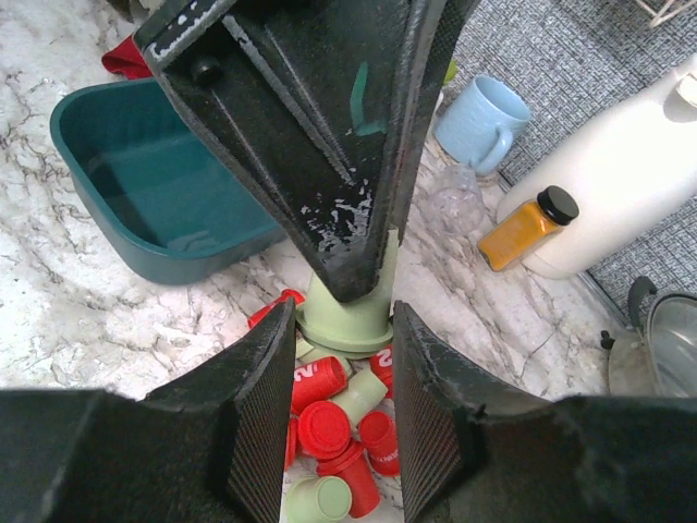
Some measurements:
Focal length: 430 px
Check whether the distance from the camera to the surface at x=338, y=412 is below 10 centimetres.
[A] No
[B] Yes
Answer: [A] No
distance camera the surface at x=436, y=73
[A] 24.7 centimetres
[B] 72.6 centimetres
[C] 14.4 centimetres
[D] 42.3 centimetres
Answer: [C] 14.4 centimetres
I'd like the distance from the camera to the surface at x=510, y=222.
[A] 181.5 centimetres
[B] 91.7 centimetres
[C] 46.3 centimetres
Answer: [C] 46.3 centimetres
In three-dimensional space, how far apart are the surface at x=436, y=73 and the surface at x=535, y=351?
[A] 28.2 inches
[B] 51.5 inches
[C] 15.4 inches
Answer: [C] 15.4 inches
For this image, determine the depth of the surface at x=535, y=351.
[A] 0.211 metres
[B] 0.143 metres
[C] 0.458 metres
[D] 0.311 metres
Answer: [C] 0.458 metres
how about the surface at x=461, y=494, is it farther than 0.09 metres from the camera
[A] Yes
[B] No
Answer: [B] No
